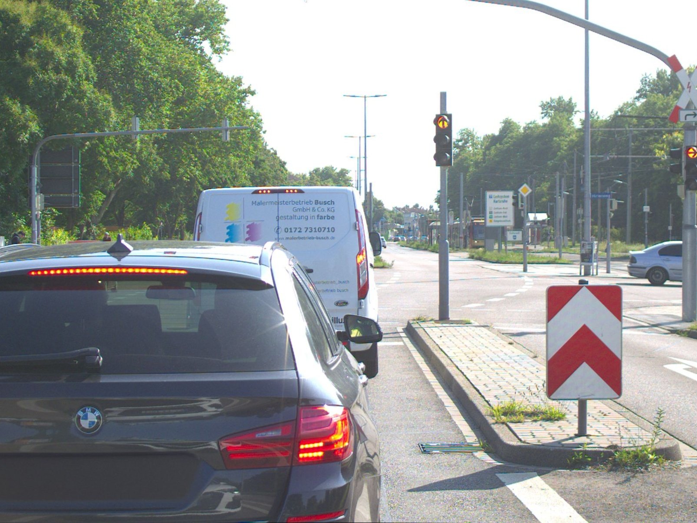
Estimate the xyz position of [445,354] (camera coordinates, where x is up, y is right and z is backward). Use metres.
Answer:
(-1.06, 1.11, -17.08)

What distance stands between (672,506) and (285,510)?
15.2 ft

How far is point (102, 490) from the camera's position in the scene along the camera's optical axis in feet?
15.1

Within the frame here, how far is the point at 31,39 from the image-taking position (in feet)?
190

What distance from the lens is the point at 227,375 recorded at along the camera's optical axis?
15.6 ft

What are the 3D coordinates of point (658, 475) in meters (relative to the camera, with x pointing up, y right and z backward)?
(-1.30, 1.90, -9.19)

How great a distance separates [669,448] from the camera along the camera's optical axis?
9526mm

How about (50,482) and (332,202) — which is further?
(332,202)

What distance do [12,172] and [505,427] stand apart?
47.7 metres

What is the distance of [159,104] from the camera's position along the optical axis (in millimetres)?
66082

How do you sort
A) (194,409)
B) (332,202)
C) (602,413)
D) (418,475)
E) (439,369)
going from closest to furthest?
(194,409) < (418,475) < (602,413) < (332,202) < (439,369)

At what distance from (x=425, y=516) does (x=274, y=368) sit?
12.0 feet

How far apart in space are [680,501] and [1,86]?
49.7 metres

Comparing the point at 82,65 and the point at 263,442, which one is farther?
the point at 82,65

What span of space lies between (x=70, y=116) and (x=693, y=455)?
53.5 meters

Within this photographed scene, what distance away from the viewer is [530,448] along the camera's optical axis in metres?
9.84

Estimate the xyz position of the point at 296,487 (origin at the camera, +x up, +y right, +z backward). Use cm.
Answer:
(-68, -16, -456)

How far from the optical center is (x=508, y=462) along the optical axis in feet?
32.6

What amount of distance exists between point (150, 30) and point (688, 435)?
57.9 m

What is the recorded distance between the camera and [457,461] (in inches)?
392

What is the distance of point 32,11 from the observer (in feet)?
190

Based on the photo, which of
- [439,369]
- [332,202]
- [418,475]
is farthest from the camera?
[439,369]

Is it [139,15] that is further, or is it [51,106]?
[139,15]
